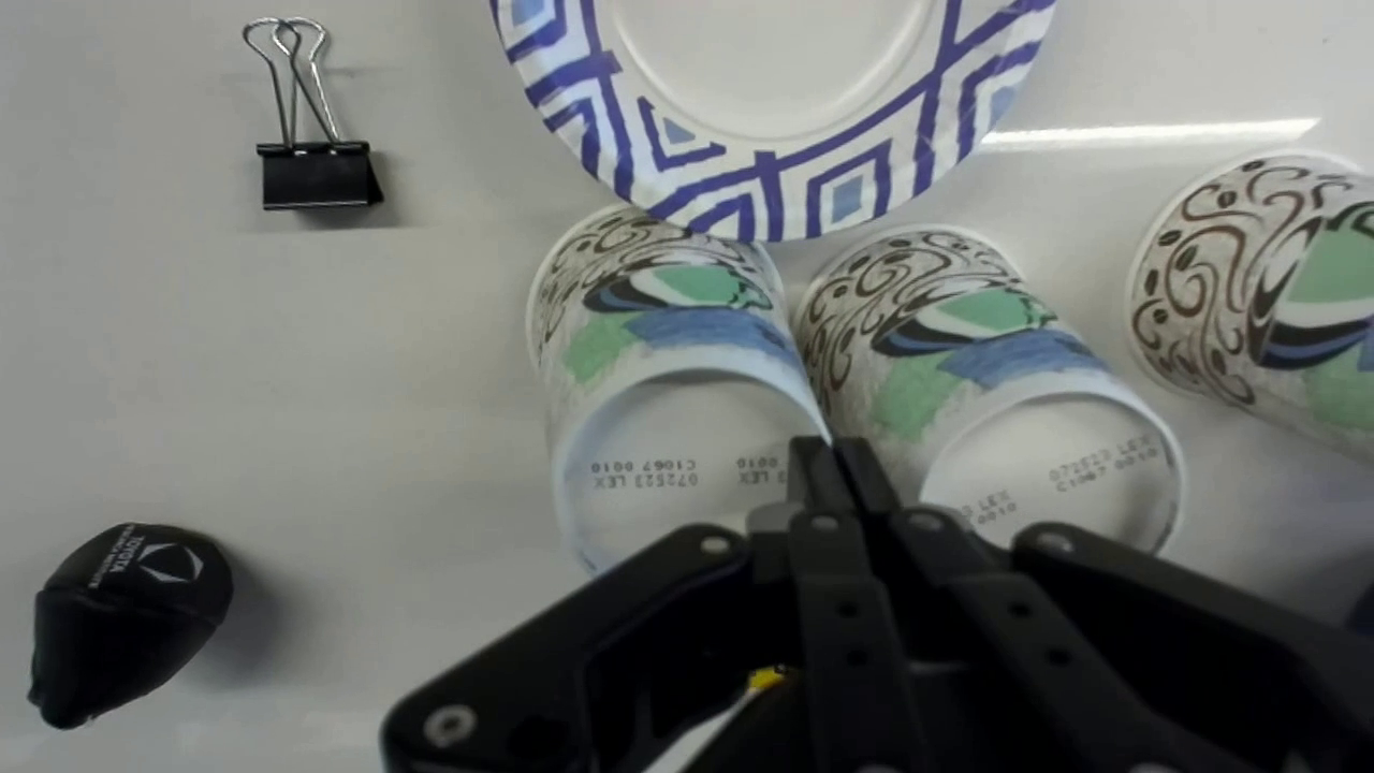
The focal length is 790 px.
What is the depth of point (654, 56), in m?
0.237
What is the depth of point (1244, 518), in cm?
31.1
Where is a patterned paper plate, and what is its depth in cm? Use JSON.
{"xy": [765, 116], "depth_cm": 24.3}
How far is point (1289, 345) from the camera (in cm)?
20.7
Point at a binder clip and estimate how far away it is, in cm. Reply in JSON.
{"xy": [317, 173], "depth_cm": 24.2}
